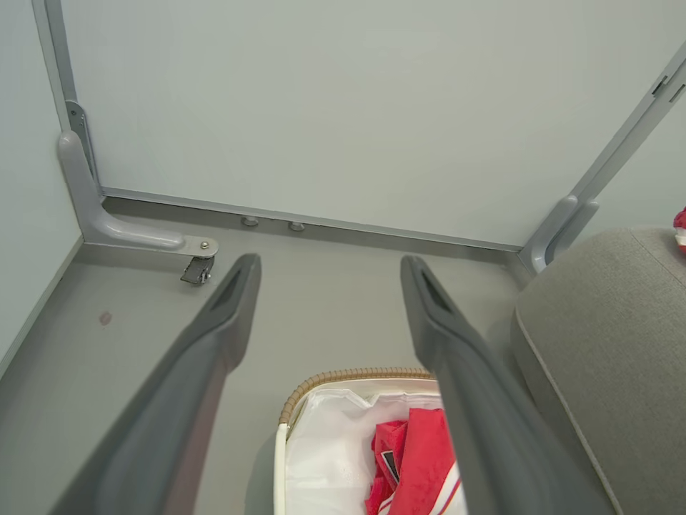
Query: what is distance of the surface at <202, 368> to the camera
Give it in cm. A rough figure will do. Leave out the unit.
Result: 7
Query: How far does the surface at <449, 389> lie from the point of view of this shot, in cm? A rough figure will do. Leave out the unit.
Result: 8
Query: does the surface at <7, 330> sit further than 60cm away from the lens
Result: No.
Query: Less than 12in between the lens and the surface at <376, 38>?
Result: No.
